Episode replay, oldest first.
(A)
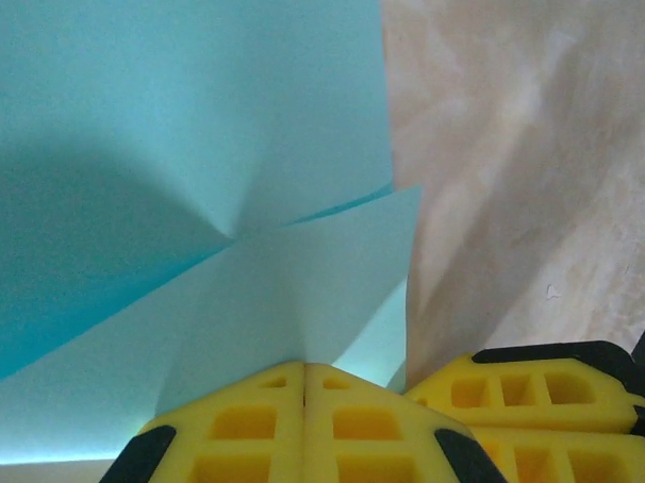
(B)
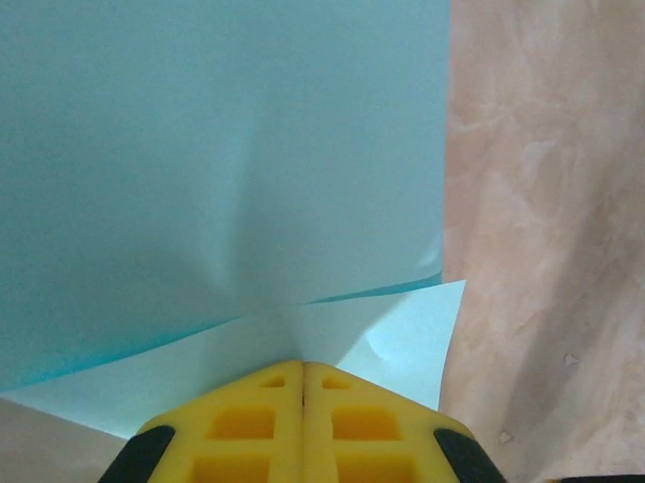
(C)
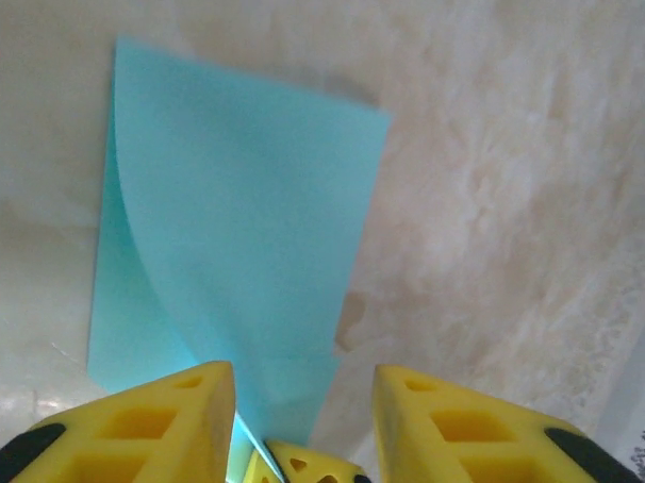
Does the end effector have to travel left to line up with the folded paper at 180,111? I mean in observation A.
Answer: yep
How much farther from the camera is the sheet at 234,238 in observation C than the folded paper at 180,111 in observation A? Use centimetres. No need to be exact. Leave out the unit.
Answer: 8
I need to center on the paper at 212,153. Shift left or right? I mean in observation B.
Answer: left
